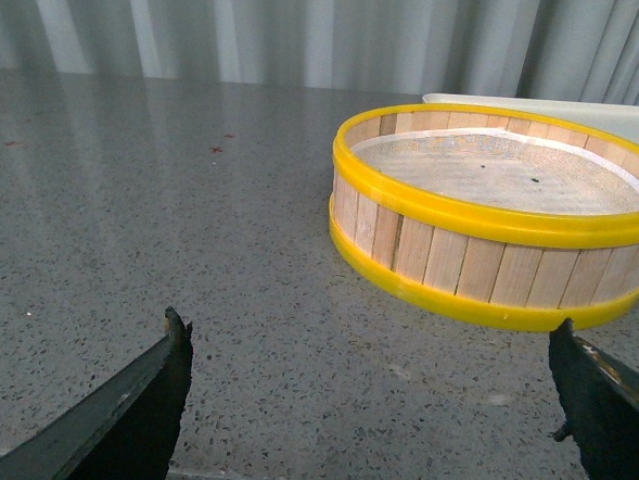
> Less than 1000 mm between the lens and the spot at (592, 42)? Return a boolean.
true
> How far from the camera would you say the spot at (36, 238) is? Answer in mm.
289 mm
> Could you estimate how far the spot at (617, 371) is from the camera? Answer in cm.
8.1 cm
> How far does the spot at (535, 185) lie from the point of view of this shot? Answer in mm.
328 mm
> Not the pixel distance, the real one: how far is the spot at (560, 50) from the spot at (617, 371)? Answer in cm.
76.5 cm
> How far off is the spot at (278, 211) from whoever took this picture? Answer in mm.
336 mm
